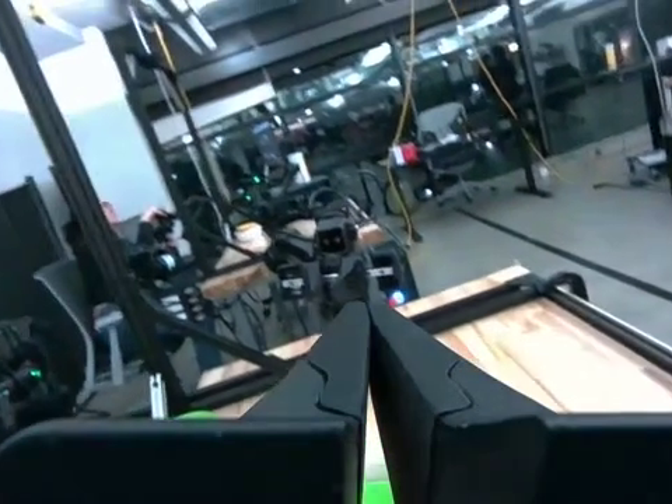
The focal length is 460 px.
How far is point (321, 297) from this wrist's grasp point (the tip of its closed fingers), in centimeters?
52.9

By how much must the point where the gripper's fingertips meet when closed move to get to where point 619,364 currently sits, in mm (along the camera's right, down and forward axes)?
(372, 133, 503)

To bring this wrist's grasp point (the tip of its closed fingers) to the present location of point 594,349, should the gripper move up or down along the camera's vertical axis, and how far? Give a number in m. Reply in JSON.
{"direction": "down", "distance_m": 0.122}

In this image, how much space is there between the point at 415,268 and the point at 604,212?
1.36 m

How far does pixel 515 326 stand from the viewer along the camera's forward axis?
30.95 inches

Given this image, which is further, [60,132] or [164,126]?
[164,126]

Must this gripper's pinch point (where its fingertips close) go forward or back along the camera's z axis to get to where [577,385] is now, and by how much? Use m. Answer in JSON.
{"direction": "forward", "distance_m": 0.491}

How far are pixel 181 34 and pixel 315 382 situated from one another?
352.0 cm

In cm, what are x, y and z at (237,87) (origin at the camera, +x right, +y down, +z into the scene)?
(-77.9, -129.6, 357.4)

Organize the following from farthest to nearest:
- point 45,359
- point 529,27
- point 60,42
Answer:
point 529,27
point 60,42
point 45,359

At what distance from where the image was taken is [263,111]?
142.92 inches

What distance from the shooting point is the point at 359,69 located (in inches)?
144.83

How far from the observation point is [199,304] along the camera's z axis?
71.83 inches

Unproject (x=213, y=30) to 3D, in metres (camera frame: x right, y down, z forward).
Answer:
(-0.945, -1.710, 3.483)

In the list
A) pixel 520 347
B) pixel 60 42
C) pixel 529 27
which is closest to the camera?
pixel 520 347

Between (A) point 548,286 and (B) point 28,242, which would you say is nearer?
(A) point 548,286

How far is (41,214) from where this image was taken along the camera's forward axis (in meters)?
3.26

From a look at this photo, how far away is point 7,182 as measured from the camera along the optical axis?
3.25 meters

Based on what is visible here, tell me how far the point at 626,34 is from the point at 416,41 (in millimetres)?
1647

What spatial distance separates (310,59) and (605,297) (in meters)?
2.72

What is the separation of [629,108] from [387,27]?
2.24 m

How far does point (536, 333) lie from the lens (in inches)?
29.25

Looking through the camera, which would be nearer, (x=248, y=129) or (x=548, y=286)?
(x=548, y=286)

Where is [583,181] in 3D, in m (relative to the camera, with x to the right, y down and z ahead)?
(2.143, -0.615, 3.958)

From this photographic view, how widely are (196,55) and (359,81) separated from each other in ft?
4.23

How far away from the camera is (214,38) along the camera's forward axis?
3492mm

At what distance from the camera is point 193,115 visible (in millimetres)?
3554
